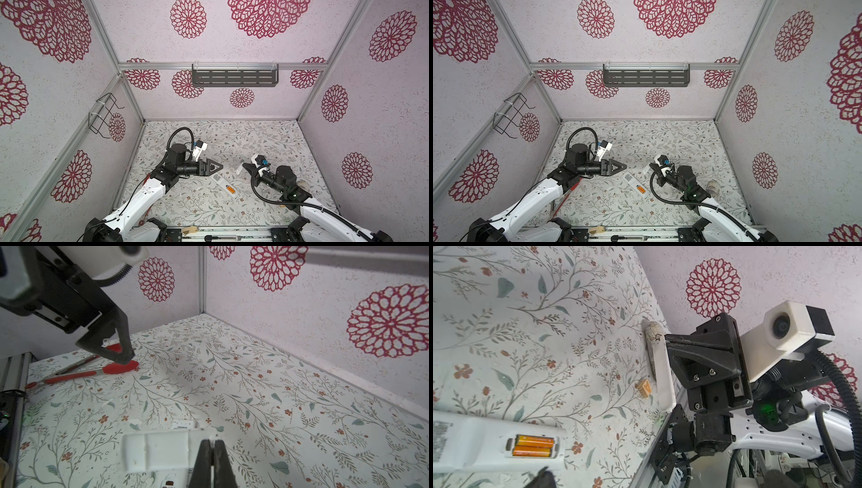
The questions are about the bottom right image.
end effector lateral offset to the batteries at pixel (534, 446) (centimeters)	left by 15.2
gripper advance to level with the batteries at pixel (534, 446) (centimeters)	13.2
